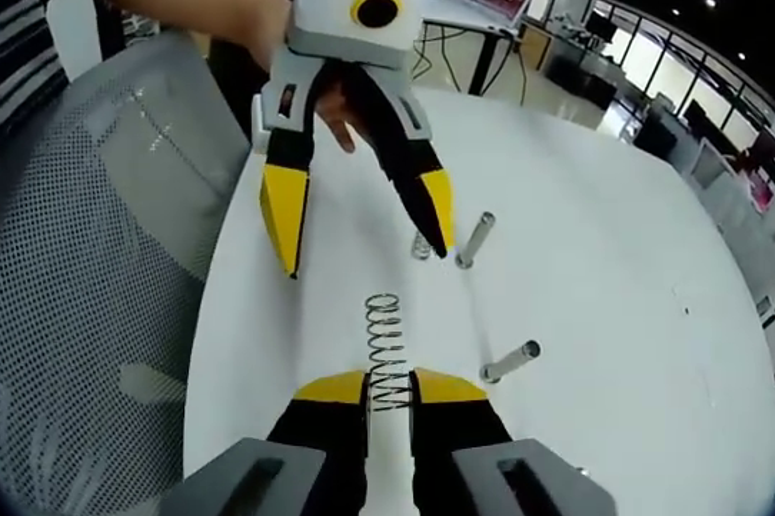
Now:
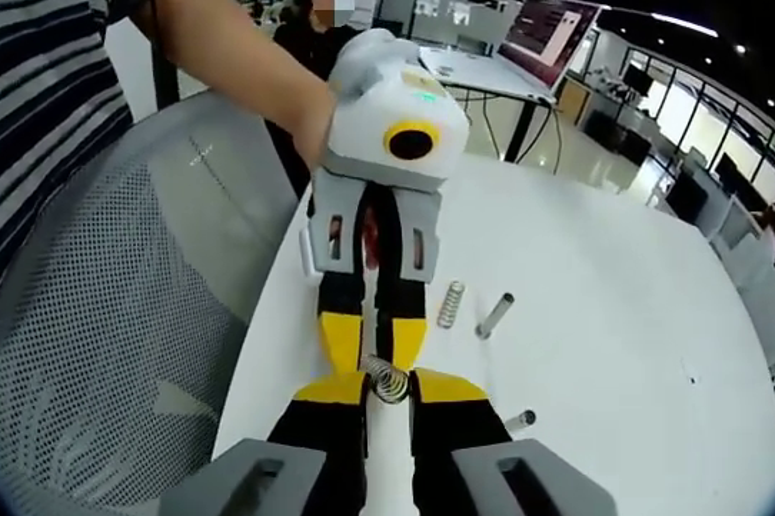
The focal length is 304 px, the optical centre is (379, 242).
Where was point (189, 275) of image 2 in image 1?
[142, 238]
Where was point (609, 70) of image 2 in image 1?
[571, 17]
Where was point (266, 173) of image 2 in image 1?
[215, 121]
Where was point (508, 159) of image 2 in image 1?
[472, 92]
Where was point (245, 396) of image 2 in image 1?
[210, 360]
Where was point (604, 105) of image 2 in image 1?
[566, 50]
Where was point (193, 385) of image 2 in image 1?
[157, 357]
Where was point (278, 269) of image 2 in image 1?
[234, 217]
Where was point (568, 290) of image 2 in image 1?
[549, 216]
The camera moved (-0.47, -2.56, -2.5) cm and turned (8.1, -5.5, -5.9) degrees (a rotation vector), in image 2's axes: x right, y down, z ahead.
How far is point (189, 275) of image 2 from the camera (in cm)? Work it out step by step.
Same point in image 1: (142, 238)
Lens distortion: too large to triangulate
Depth ≈ 22.7 cm
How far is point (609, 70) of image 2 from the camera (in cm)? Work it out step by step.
Same point in image 1: (571, 17)
Lens distortion: too large to triangulate
Depth ≈ 335.9 cm
